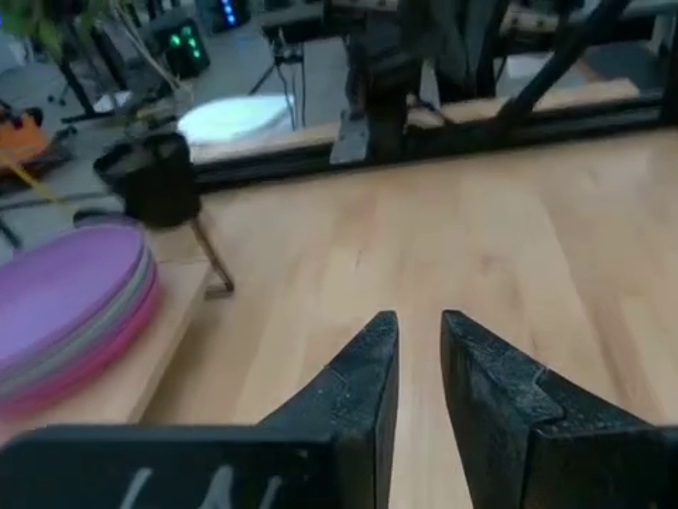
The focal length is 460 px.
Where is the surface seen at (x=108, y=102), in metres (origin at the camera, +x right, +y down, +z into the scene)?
(-2.066, -1.368, 4.301)

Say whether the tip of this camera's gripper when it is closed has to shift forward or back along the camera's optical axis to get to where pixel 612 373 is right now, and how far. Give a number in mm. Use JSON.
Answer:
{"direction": "forward", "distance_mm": 198}

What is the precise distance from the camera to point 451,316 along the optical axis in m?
0.103

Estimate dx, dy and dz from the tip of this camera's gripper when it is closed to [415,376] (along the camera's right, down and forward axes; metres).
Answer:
(0.040, 0.074, 0.240)

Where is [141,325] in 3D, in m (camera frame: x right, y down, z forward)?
(-0.159, 0.058, 0.385)

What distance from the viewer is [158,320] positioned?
405 mm

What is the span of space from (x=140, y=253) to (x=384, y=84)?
13.81 inches

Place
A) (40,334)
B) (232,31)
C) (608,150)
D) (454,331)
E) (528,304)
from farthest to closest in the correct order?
(232,31), (608,150), (40,334), (528,304), (454,331)

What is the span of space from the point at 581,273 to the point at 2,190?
13.398 feet

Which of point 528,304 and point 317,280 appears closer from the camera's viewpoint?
point 528,304

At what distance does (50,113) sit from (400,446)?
15.022 feet

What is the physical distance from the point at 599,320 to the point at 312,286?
262 mm

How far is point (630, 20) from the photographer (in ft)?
2.384

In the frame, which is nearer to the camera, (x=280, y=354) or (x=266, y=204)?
(x=280, y=354)

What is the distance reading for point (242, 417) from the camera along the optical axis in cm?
36.1

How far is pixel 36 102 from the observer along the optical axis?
405.5 cm

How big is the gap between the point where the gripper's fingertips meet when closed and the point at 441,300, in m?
0.305

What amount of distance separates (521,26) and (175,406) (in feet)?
1.326

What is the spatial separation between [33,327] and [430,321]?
1.125 ft

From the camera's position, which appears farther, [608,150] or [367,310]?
[608,150]

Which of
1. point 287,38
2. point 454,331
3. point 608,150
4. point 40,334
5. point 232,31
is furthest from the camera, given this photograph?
point 232,31

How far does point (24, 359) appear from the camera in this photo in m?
0.319

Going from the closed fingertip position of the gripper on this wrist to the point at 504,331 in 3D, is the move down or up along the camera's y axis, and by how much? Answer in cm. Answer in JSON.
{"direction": "down", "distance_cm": 4.2}

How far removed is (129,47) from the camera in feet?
14.648

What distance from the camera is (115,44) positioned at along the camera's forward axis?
14.626 ft

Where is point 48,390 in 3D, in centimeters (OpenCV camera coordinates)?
(-20.1, 9.5, 33.3)

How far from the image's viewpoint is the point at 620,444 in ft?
0.123
